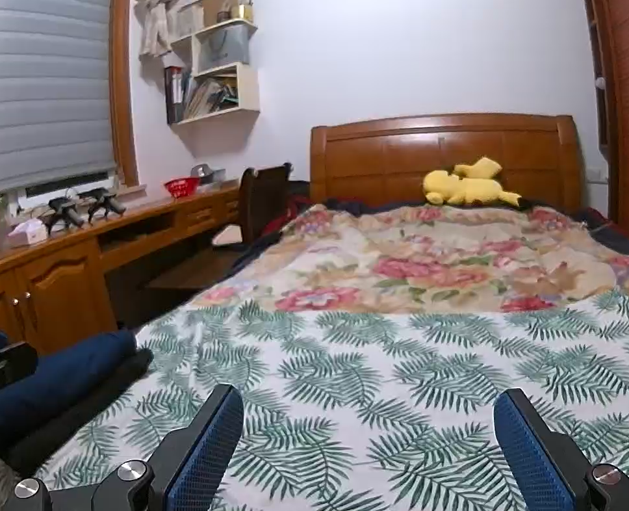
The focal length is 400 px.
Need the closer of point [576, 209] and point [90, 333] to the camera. Of point [576, 209] and point [90, 333], the lower depth value goes to point [90, 333].
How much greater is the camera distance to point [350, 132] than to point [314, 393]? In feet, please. Along the depth axis, point [350, 132] lies beyond point [314, 393] by 5.3 ft.
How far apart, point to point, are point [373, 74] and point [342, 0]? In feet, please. A straight line from point [373, 74] to point [342, 0] would be 1.8 ft long.
